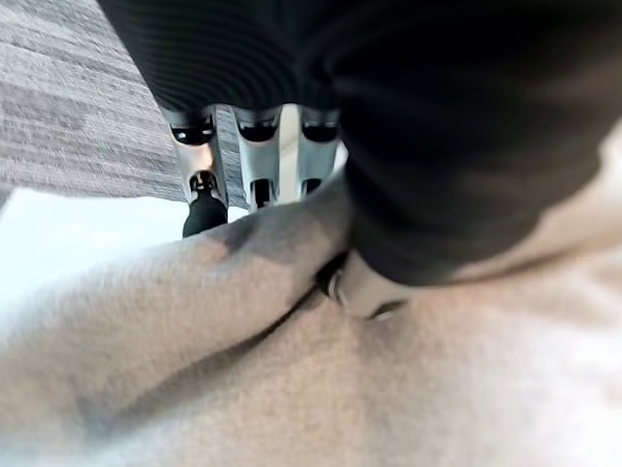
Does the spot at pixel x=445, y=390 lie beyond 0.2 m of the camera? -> No.
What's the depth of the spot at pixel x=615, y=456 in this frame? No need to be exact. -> 10 cm.
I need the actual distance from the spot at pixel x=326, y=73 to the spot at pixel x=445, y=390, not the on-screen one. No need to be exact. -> 9 cm.
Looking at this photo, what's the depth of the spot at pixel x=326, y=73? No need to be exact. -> 6 cm.
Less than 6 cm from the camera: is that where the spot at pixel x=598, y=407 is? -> No.
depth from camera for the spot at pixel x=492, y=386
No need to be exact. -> 10 cm.
